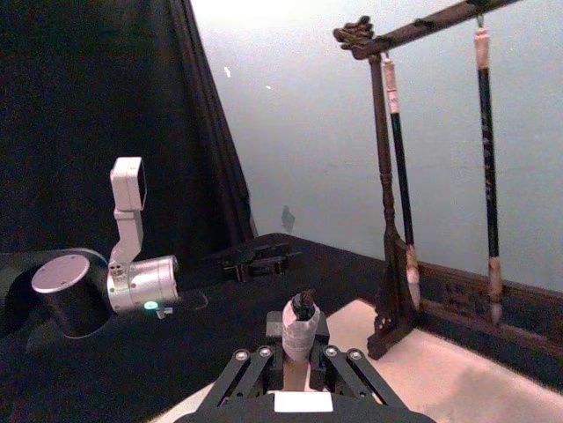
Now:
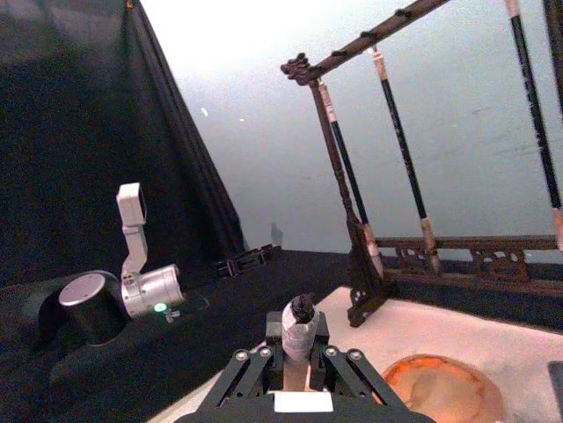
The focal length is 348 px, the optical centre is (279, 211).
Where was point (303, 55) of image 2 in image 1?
[367, 18]
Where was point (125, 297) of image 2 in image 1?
[110, 289]
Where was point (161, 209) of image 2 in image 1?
[168, 173]
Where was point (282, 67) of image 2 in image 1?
[336, 32]
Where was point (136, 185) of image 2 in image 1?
[137, 160]
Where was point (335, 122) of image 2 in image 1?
[396, 115]
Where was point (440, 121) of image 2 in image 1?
[519, 127]
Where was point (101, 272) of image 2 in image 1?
[88, 253]
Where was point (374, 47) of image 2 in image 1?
[478, 20]
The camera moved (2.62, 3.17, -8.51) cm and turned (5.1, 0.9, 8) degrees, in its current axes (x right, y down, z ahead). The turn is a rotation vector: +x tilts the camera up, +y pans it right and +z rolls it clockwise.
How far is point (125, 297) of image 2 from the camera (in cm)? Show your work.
Match in image 1: (110, 289)
Lens distortion: small
Corrected for the turn = (110, 289) rotated by (-5.1, -0.9, -8) degrees = (114, 347)
Shift in y = 347 − 297 = 50 px
Pixels from centre = 347 − 211 = 136 px
Depth = (focal length × move down − pixels from centre × move ahead) / shift = (348 × 3.17 − 136 × (-8.51)) / 50 = (1103.16 − (-1157.36)) / 50 = 2260.52 / 50 = 45.2 cm
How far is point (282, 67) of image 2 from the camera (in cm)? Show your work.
Match in image 1: (336, 32)
Lens distortion: small
Corrected for the turn = (336, 32) rotated by (-5.1, -0.9, -8) degrees = (306, 64)
Shift in x = 306 − 282 = 24 px
Pixels from centre = 306 − 279 = 27 px
Depth = (focal length × move right − pixels from centre × move ahead) / shift = (348 × 2.62 − 27 × (-8.51)) / 24 = (911.76 − (-229.77)) / 24 = 1141.53 / 24 = 47.6 cm
